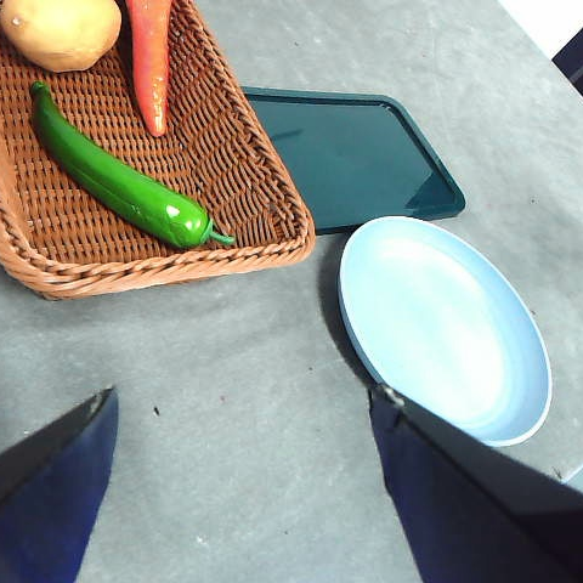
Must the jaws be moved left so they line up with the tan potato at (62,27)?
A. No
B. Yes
B. Yes
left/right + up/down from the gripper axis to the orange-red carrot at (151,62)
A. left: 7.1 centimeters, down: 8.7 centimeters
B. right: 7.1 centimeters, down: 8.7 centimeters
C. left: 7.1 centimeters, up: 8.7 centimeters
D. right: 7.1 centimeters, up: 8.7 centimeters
C. left: 7.1 centimeters, up: 8.7 centimeters
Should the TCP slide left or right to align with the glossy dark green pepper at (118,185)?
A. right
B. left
B. left
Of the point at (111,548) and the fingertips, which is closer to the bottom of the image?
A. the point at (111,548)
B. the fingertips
A. the point at (111,548)
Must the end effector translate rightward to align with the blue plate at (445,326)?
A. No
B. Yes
B. Yes
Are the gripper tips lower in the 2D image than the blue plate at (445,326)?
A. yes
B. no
A. yes
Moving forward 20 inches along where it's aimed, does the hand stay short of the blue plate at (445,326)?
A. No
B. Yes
A. No
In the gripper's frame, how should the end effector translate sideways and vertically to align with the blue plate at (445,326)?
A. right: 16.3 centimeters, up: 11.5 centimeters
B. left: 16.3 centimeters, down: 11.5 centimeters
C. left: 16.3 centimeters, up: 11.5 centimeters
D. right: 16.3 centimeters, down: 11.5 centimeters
D. right: 16.3 centimeters, down: 11.5 centimeters
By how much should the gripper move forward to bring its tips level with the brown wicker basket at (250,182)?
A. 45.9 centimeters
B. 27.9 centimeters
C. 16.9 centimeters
B. 27.9 centimeters
